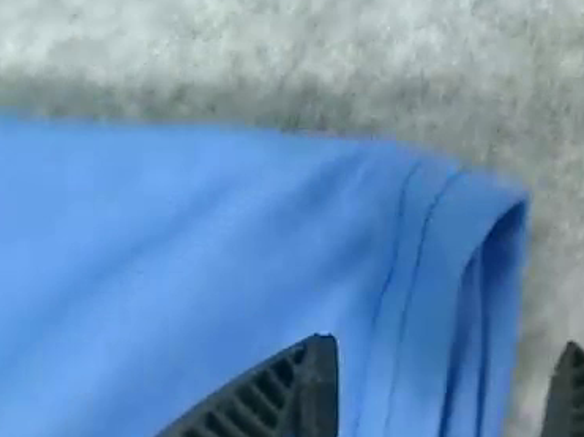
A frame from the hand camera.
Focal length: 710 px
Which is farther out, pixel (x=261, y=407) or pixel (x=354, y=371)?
Pixel (x=354, y=371)
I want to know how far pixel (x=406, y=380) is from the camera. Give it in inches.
6.0 inches
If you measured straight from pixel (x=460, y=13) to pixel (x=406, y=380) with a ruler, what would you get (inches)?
3.1 inches
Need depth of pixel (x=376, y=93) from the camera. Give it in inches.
6.1 inches
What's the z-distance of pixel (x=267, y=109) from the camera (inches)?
6.2 inches
